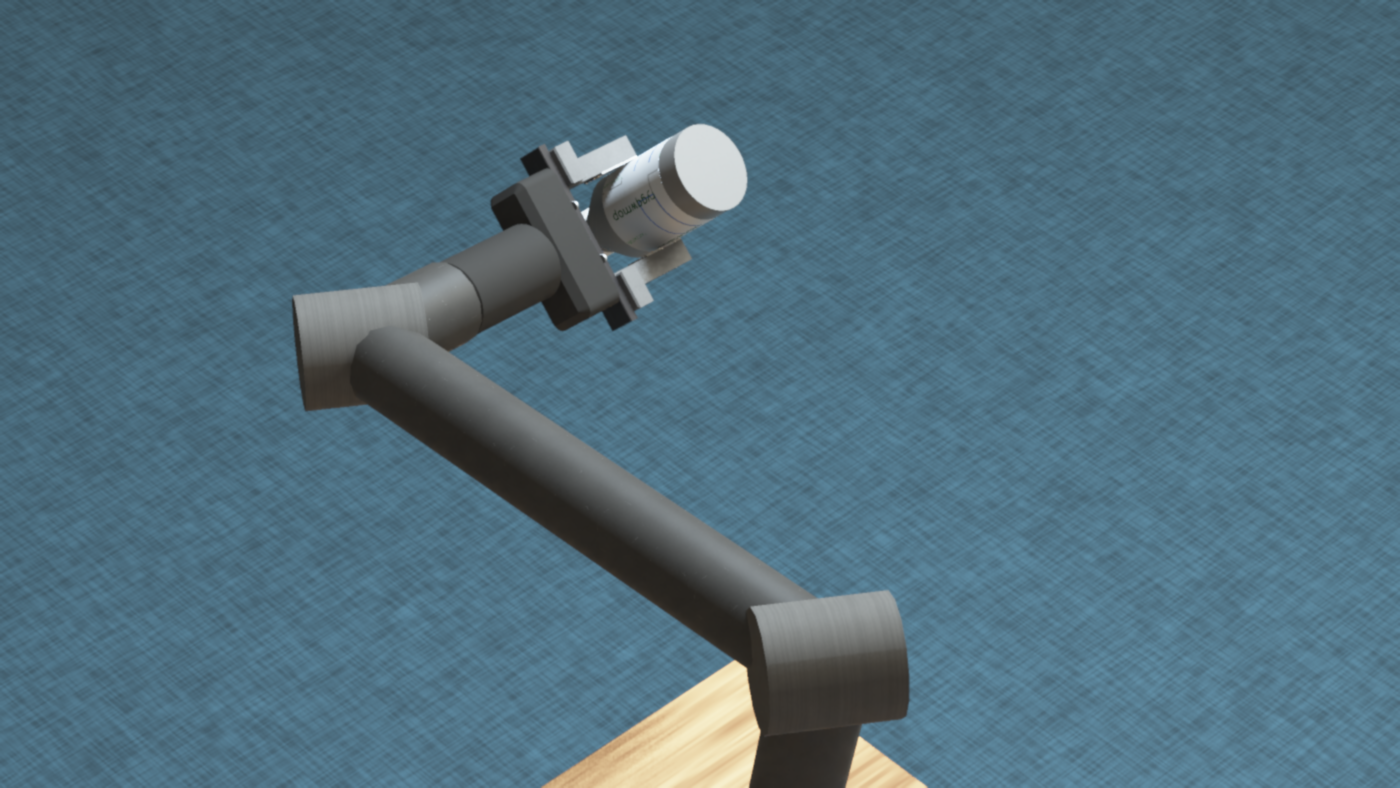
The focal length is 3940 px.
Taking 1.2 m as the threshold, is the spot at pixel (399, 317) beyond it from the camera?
yes
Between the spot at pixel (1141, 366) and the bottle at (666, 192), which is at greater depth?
the spot at pixel (1141, 366)
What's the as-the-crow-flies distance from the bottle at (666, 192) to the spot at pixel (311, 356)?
~0.26 m
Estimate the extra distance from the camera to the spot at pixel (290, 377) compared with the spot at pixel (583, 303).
~1.43 m
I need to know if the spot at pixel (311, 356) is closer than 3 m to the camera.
yes
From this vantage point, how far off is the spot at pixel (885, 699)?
~1.86 m
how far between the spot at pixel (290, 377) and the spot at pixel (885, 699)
~1.85 m
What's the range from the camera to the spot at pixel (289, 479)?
~3.53 m
